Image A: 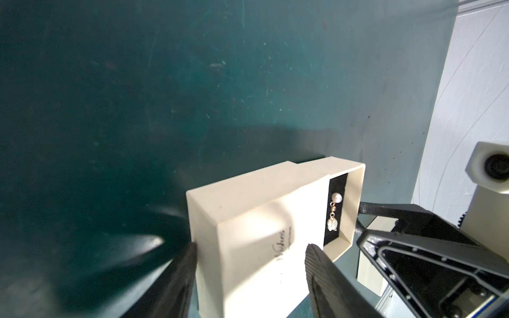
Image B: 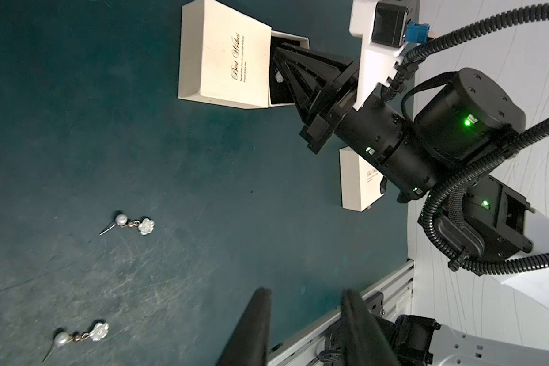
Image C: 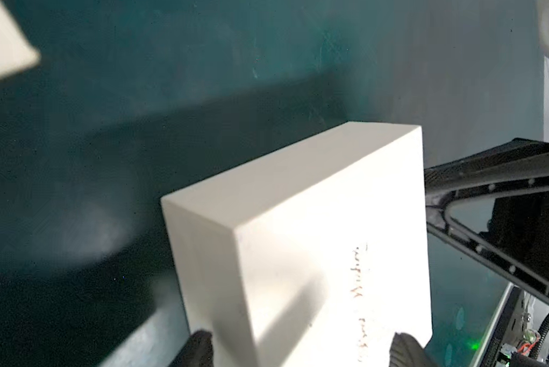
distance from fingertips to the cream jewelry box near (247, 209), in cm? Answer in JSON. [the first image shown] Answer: {"answer_cm": 3.3}
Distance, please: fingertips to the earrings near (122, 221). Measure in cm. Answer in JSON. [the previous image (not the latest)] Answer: {"answer_cm": 19.6}
